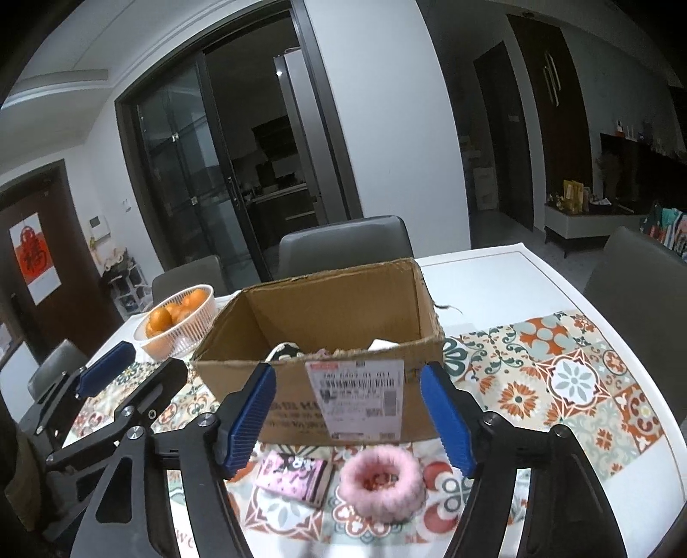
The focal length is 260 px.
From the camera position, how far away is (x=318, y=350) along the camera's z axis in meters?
0.379

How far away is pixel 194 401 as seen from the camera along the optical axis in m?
0.381

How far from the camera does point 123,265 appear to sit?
156.9 centimetres

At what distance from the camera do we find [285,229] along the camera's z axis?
3420 mm

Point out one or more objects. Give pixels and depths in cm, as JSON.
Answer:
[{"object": "open cardboard box", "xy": [326, 309], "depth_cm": 34.2}, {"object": "white shipping label", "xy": [358, 396], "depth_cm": 21.1}, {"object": "table", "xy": [493, 274], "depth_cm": 49.7}, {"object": "fluffy pink scrunchie", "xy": [380, 483], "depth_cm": 22.0}]

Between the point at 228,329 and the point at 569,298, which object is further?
the point at 569,298

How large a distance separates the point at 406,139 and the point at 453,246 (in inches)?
26.02

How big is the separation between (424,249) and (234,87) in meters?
3.082

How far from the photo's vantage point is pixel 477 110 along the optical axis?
8.111 feet

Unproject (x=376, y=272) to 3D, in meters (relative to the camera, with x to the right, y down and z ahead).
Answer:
(0.034, -0.027, 0.309)

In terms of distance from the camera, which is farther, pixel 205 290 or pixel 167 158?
pixel 167 158

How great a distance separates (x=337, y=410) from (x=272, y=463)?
0.108 m

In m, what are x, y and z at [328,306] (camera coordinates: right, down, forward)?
(-0.024, 0.014, 0.339)

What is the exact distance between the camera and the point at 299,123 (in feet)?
4.496

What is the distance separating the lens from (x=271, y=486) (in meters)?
0.214

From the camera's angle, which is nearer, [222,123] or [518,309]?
[518,309]

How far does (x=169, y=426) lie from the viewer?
0.334 metres

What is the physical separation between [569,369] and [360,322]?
30.6 centimetres
